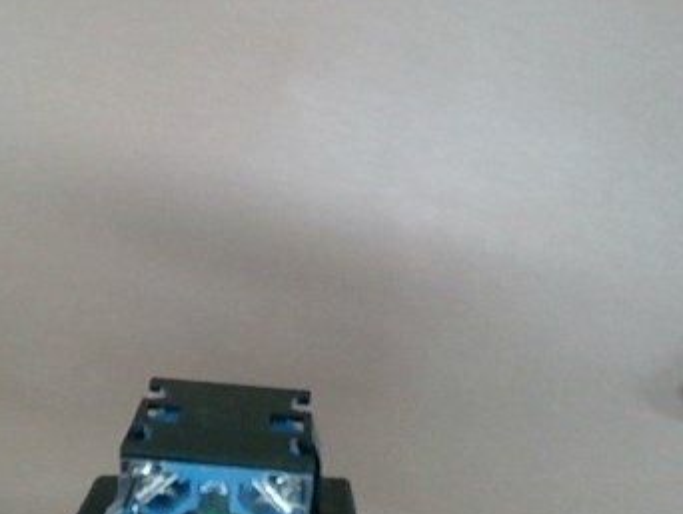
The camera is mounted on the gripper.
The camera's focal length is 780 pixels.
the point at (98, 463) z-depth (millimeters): 449
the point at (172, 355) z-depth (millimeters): 440
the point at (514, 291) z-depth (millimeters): 427
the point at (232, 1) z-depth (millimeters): 419
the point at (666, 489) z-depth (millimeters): 434
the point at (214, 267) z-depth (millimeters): 434
